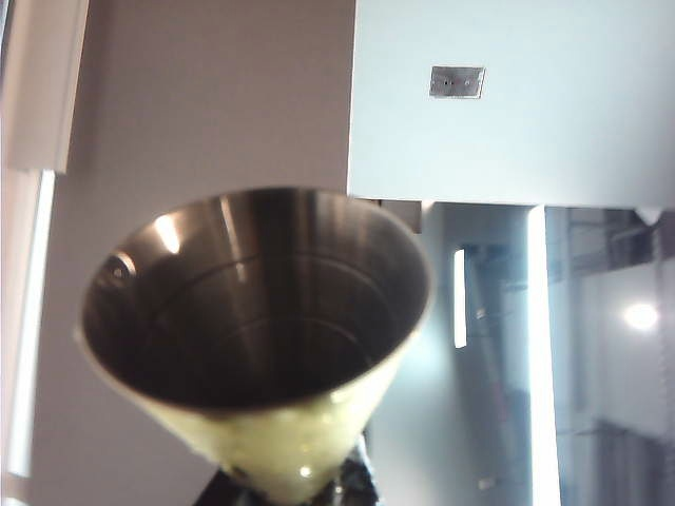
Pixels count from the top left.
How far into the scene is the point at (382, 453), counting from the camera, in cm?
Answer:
366.6
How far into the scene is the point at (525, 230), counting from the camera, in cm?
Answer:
373.3
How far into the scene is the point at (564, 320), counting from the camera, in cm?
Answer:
337.7
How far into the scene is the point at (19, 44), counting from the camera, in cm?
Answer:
47.8
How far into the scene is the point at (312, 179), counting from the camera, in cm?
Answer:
49.2
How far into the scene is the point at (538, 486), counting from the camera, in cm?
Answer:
349.1
